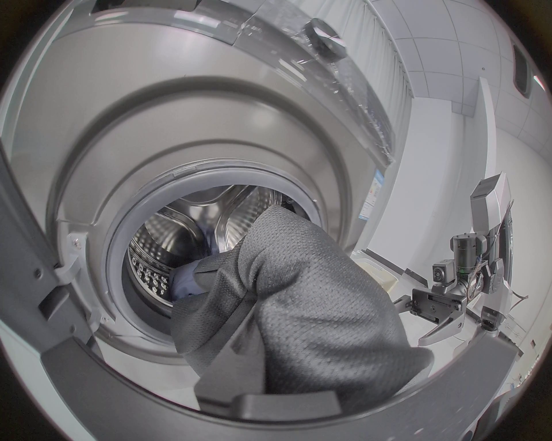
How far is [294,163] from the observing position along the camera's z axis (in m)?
0.167

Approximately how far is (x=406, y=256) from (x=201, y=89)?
2630mm

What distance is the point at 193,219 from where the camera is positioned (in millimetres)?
396

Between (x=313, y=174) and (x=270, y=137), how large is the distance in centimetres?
7.7

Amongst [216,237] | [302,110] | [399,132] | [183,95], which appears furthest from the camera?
[399,132]

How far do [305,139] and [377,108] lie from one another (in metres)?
0.184

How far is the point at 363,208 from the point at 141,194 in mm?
351

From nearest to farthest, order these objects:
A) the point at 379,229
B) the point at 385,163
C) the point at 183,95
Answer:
the point at 183,95
the point at 385,163
the point at 379,229

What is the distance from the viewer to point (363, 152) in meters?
0.213

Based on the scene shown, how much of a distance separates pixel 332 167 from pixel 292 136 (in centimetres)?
7.9

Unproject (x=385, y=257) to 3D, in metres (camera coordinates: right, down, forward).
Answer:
(1.678, 0.581, 1.926)

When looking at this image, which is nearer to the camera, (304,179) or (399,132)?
(304,179)

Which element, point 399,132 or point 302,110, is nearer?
point 302,110

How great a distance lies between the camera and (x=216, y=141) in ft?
0.379

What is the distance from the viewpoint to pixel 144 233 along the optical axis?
0.332 metres

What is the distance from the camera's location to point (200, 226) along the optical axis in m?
0.409

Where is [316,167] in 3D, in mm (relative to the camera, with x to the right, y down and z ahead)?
(53, -68, 185)

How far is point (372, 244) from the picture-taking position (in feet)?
6.869

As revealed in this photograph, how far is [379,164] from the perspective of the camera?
26.1 cm

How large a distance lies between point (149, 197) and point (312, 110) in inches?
6.95

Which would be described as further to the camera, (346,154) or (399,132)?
(399,132)

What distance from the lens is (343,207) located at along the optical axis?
0.250 meters

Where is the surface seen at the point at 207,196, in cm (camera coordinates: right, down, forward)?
(-19.0, -6.4, 38.8)
